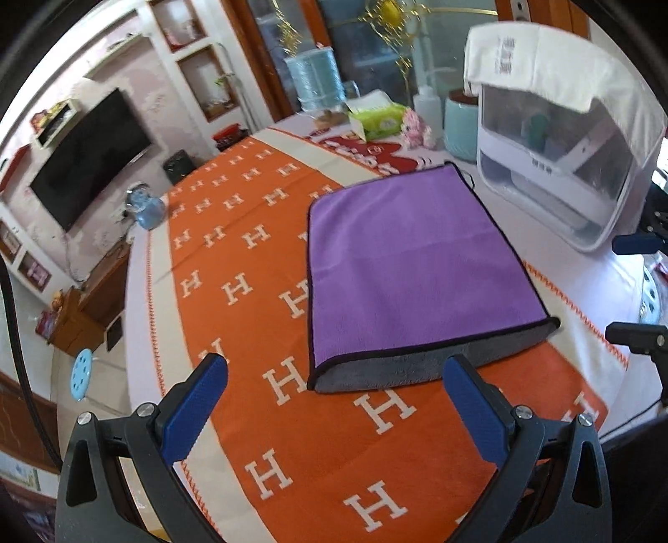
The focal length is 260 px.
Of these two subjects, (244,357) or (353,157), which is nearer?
(244,357)

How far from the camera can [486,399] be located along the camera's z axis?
0.071 m

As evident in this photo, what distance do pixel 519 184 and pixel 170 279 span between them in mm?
677

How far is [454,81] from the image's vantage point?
391 millimetres

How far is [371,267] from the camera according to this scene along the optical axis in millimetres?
331

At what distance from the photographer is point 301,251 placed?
1.282 ft

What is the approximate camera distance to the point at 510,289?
0.846ft

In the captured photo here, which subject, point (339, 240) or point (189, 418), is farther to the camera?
point (339, 240)

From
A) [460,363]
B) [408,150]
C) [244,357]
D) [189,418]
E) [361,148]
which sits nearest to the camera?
[189,418]

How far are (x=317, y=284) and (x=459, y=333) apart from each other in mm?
187

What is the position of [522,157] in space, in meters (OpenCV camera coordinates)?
(0.261, -0.172, 0.249)

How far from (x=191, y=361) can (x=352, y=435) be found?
25.2cm

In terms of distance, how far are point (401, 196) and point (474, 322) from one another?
0.788 ft

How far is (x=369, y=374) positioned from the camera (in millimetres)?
242

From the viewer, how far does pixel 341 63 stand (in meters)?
0.656

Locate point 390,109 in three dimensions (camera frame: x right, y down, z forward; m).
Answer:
(0.140, -0.421, 0.510)

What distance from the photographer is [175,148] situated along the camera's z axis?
1573 mm

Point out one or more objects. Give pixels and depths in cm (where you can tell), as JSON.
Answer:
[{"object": "blue roll", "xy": [315, 77], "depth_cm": 52.9}, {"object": "purple towel", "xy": [409, 267], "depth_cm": 31.6}, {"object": "blue stool", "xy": [82, 374]}, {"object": "orange H-patterned tablecloth", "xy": [259, 418], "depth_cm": 25.8}, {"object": "green tissue pack", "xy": [378, 119], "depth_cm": 51.2}]
